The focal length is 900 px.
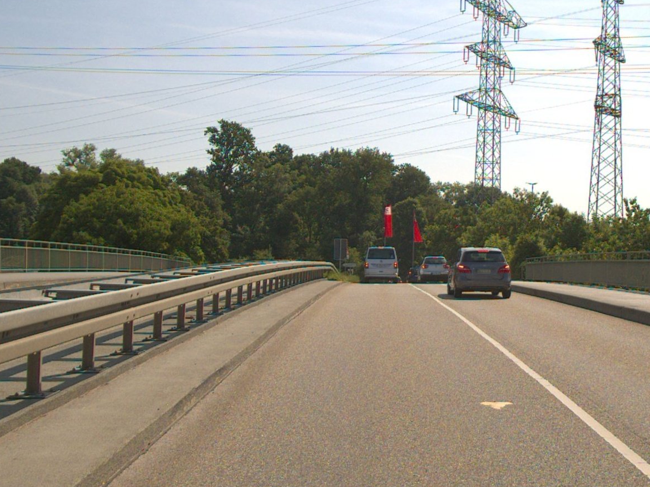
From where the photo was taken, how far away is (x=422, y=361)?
36.8ft

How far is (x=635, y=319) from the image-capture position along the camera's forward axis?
18.1m

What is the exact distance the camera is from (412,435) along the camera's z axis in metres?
6.97

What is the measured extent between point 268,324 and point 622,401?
23.8ft

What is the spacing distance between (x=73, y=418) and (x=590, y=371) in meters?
6.09

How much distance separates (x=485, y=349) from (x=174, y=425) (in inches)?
250

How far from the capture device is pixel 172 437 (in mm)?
6839

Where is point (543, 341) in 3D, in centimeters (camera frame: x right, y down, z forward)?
(339, 145, 1375)

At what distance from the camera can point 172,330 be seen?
39.7 feet

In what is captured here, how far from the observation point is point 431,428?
23.7ft

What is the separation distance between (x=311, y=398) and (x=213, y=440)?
1.92m

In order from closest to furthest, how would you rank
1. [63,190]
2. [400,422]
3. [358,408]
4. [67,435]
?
[67,435], [400,422], [358,408], [63,190]

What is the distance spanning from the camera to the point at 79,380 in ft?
25.9

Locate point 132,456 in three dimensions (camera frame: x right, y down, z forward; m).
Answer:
(-1.25, 1.32, 5.96)

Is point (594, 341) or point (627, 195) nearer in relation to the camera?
point (594, 341)

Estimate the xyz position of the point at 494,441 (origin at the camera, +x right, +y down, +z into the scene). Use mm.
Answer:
(1283, 1434, 6760)

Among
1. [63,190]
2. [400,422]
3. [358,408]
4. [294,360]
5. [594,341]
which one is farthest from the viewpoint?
[63,190]

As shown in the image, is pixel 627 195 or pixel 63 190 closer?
pixel 627 195

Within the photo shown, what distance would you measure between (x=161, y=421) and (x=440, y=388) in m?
3.23

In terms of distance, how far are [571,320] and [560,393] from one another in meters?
9.55

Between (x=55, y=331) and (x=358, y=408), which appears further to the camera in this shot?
(x=358, y=408)

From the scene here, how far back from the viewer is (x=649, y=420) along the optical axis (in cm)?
744

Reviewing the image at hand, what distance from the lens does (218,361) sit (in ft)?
32.7
